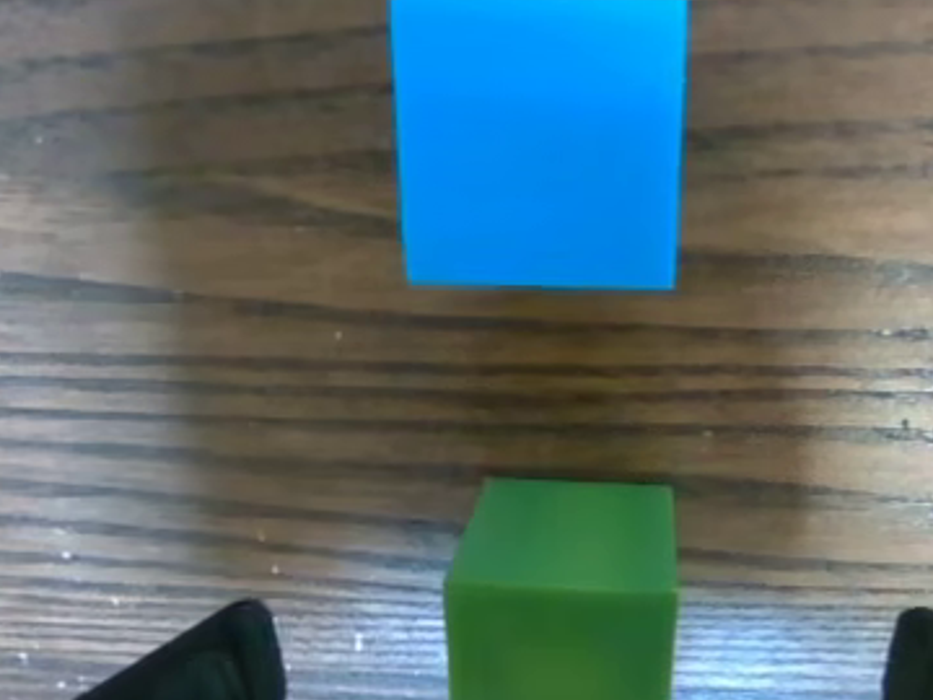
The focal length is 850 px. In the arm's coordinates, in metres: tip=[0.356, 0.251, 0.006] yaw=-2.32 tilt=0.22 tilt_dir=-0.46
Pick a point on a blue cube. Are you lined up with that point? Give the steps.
Blue cube: pixel (540, 138)
Going straight down, the gripper lands at: (581, 647)
Offset right in the picture: about -0.004 m
Offset up in the picture: about 0.057 m
Picture right, in the arm's axes = (cos(yaw), sin(yaw)) = (cos(-2.32), sin(-2.32)) = (-0.681, -0.732)
Picture up, in the arm's axes = (-sin(yaw), cos(yaw)) = (0.732, -0.681)
Move = offset right * picture right + offset up * picture up = -0.004 * (-0.681, -0.732) + 0.057 * (0.732, -0.681) = (0.044, -0.036) m
Goal = tip + move = (0.356, 0.251) + (0.044, -0.036) = (0.400, 0.215) m
Length of the move = sqrt(0.044^2 + (-0.036)^2) = 0.057 m
Lined up (within 0.02 m)? 0.057 >= 0.02, so no
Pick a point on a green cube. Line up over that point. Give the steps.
Green cube: pixel (561, 592)
Going straight down, the gripper lands at: (581, 647)
Offset right in the picture: about -0.002 m
Offset up in the picture: about 0.010 m
Picture right, in the arm's axes = (cos(yaw), sin(yaw)) = (cos(-2.32), sin(-2.32)) = (-0.681, -0.732)
Picture up, in the arm's axes = (-sin(yaw), cos(yaw)) = (0.732, -0.681)
Move = offset right * picture right + offset up * picture up = -0.002 * (-0.681, -0.732) + 0.010 * (0.732, -0.681) = (0.009, -0.005) m
Goal = tip + move = (0.356, 0.251) + (0.009, -0.005) = (0.365, 0.246) m
Length of the move = sqrt(0.009^2 + (-0.005)^2) = 0.010 m
Lined up before the move (within 0.02 m)? 0.010 < 0.02, so yes
